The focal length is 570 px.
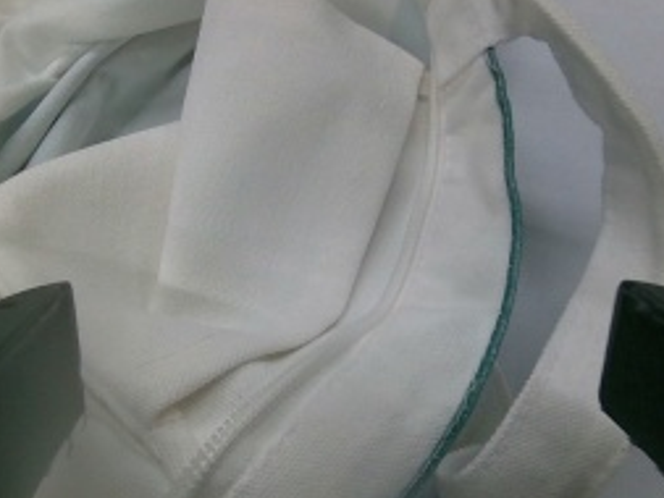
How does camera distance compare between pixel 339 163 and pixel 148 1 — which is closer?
pixel 339 163

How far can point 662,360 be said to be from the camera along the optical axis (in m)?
0.082

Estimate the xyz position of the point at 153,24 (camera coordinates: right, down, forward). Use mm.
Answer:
(-70, -87, 219)

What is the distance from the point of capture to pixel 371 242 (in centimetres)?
16.0

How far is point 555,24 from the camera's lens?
0.143 meters

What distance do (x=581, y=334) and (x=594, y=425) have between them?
0.022m

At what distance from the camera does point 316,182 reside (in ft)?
0.527

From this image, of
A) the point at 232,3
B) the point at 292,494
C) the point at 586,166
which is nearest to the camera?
the point at 292,494

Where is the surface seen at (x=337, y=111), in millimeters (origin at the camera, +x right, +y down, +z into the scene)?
(1, -39, 164)

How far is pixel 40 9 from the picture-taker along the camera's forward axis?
0.229m

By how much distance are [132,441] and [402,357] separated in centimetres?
5.9

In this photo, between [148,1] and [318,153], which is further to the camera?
[148,1]

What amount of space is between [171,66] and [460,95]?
0.148m

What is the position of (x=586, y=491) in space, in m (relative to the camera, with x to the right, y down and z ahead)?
(0.050, 0.048, 0.114)

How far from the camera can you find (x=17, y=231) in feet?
0.471

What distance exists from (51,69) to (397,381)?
0.638ft

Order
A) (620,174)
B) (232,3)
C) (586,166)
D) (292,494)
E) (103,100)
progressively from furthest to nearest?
1. (103,100)
2. (586,166)
3. (232,3)
4. (620,174)
5. (292,494)

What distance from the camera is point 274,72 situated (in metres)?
0.163

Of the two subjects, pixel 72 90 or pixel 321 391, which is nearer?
pixel 321 391

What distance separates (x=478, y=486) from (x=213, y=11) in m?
0.153

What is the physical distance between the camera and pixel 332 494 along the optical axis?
10.0cm

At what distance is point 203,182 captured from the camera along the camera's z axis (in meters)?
0.158

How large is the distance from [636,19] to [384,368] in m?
0.199
